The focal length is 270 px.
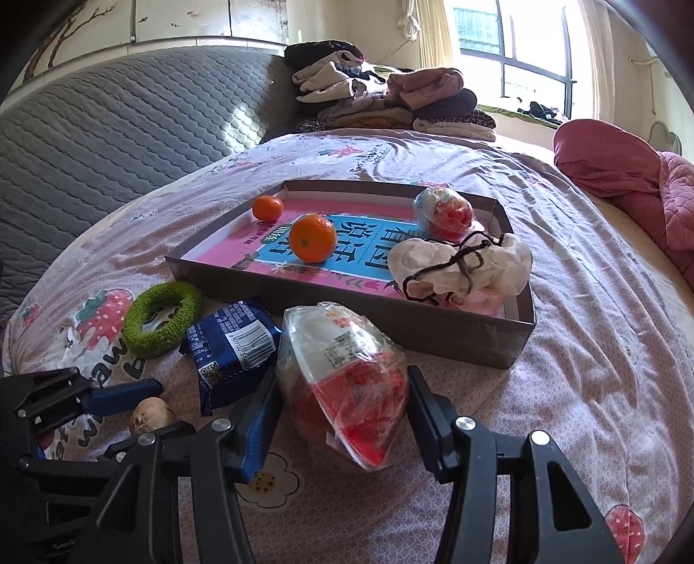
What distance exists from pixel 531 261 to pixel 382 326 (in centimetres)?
9.5

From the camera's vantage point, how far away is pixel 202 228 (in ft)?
0.829

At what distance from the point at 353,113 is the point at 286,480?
1.396 m

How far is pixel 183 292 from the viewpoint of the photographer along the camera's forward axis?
7.34 inches

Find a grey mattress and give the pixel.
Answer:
(109,122)

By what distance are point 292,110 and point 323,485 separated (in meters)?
1.499

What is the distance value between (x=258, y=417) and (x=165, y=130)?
3.154 feet

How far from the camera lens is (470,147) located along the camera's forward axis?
61.9cm

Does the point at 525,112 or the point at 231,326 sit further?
the point at 525,112

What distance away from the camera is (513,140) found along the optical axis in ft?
3.404

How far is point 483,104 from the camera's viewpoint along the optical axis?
1832 millimetres

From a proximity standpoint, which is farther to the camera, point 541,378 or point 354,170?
point 354,170

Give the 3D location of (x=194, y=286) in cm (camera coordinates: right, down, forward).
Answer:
(-12.3, -1.4, 19.4)

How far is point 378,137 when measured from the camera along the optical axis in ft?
2.336

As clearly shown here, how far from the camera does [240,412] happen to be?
0.083m

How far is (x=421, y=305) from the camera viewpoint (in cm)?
13.5

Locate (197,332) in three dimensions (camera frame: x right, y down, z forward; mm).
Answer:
(-87, 17, 140)

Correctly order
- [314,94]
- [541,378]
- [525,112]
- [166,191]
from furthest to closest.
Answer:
[525,112] → [314,94] → [166,191] → [541,378]
